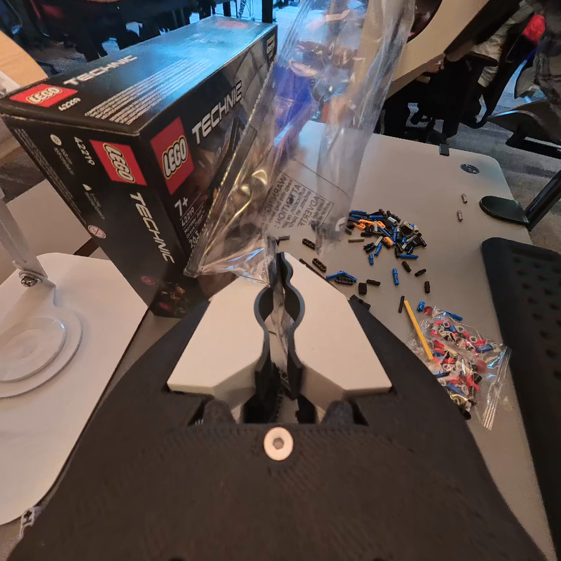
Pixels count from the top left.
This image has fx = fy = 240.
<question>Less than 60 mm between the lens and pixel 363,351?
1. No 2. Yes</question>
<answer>1</answer>
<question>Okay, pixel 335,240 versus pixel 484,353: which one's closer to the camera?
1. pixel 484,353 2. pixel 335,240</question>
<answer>2</answer>
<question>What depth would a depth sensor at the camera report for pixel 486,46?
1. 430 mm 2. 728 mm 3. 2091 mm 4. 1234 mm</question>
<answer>4</answer>
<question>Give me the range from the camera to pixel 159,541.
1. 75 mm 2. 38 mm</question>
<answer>2</answer>
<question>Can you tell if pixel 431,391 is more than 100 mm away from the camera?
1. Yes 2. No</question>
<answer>2</answer>
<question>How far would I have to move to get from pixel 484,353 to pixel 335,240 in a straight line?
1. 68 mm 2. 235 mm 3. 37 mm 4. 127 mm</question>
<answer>2</answer>
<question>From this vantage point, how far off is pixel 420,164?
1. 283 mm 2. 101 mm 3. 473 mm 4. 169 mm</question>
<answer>3</answer>
